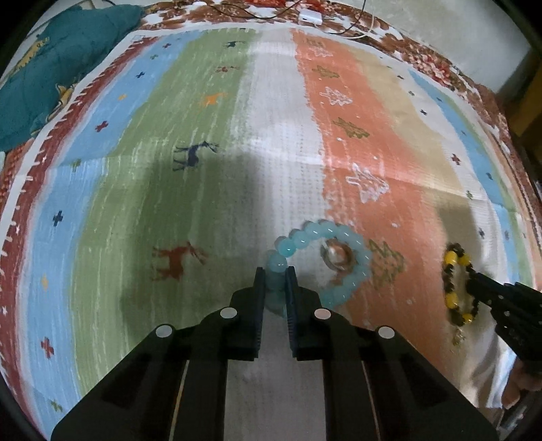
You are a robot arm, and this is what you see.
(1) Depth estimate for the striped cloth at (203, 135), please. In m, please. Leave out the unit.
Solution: 0.155
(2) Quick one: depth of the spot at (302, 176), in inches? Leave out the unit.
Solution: 6.0
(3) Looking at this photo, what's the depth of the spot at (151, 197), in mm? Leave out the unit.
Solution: 128
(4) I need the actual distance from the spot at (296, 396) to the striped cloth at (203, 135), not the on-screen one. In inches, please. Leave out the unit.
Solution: 7.9
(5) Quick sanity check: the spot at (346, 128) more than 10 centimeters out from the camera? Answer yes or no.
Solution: Yes
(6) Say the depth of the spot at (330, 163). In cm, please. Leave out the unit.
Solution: 16.3
